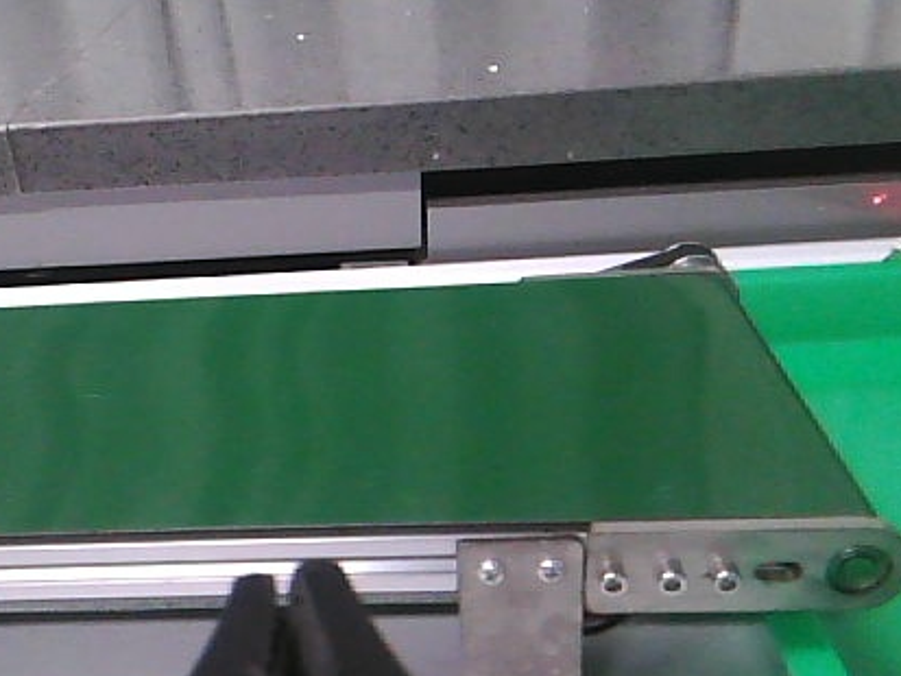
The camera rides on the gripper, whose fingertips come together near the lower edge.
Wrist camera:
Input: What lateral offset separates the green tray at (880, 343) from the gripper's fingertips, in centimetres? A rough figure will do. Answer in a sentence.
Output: Compared with the fingertips, the green tray at (880, 343) sits off to the side by 26 centimetres right.
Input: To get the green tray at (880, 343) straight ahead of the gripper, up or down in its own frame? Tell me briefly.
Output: Go down.
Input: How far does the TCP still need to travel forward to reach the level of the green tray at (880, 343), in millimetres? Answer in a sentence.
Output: Along the tool axis, the green tray at (880, 343) sits beyond the tool tip by 336 millimetres.
